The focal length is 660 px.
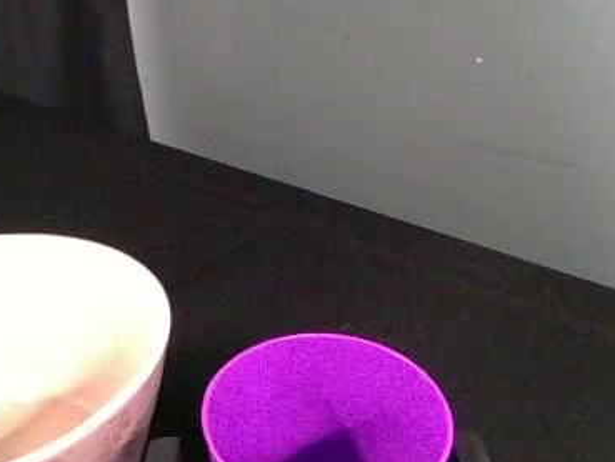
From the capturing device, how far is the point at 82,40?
0.833 meters

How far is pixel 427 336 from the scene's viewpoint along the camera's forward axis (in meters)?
0.341

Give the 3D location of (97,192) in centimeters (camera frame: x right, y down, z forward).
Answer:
(-15.3, -2.8, 47.1)

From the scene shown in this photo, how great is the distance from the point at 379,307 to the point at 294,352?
200 mm

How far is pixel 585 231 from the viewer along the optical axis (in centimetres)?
68.0

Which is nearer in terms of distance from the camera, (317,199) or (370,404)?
(370,404)

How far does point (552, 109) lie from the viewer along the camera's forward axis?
2.134ft

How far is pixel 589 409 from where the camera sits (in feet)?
0.985

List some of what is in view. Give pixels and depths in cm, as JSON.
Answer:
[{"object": "cup", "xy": [324, 447], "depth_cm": 17.2}]

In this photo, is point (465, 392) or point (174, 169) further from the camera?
point (174, 169)

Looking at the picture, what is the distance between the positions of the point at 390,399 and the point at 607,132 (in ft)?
1.817

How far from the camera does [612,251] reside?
2.210 ft

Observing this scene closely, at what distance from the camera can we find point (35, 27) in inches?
32.30

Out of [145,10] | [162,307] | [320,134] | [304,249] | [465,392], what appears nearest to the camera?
[162,307]

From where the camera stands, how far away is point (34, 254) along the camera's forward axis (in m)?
0.257

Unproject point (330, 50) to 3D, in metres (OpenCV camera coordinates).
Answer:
(0.027, -0.211, 0.765)

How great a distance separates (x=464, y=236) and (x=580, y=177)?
0.147 meters

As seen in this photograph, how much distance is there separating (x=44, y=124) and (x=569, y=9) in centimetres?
49.4
